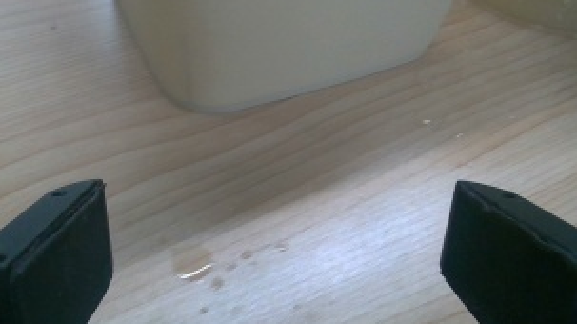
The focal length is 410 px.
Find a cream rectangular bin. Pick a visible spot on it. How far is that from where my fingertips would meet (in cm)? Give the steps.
Where the fingertips would meet: pixel (288, 215), depth ≈ 11.2 cm
Cream rectangular bin: pixel (250, 40), depth ≈ 15.5 cm
Ahead = object depth - fingertip depth = 15.5 - 11.2 = 4.3 cm
Right of the fingertips ≈ -1.0 cm
Down from the fingertips ≈ -6.5 cm
Total distance = sqrt(ahead^2 + right^2 + down^2) = sqrt(4.3^2 + (-1.0)^2 + (-6.5)^2) = 7.9 cm
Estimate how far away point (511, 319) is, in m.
0.080
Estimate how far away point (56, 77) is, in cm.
19.2
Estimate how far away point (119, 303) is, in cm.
13.6
